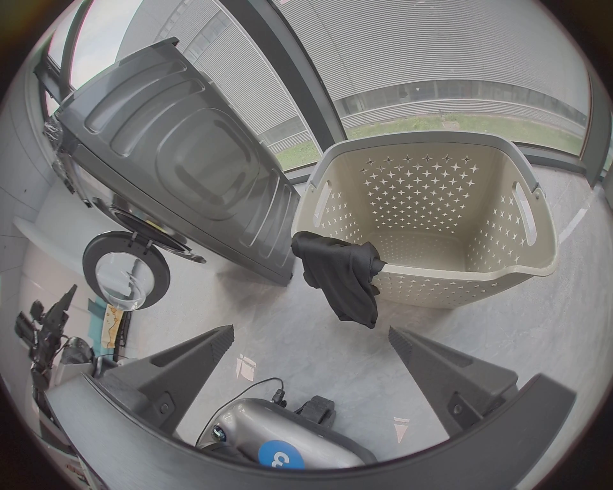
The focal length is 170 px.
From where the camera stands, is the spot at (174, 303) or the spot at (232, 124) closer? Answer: the spot at (232, 124)
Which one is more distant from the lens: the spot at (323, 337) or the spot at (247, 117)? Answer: the spot at (247, 117)
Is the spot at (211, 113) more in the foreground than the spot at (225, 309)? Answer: yes
